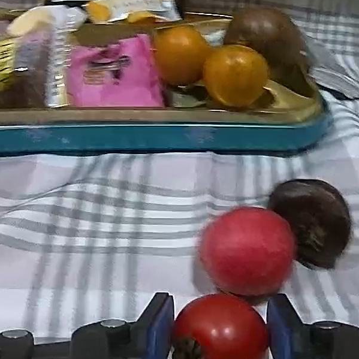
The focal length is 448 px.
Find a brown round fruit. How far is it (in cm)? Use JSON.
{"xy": [262, 34], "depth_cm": 29.4}
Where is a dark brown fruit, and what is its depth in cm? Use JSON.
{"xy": [313, 220], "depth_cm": 20.1}
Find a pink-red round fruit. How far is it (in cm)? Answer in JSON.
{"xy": [247, 250], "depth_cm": 17.7}
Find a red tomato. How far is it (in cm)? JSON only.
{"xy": [220, 337], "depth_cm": 13.5}
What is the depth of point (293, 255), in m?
0.19
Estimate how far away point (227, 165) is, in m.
0.26
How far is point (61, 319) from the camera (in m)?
0.17
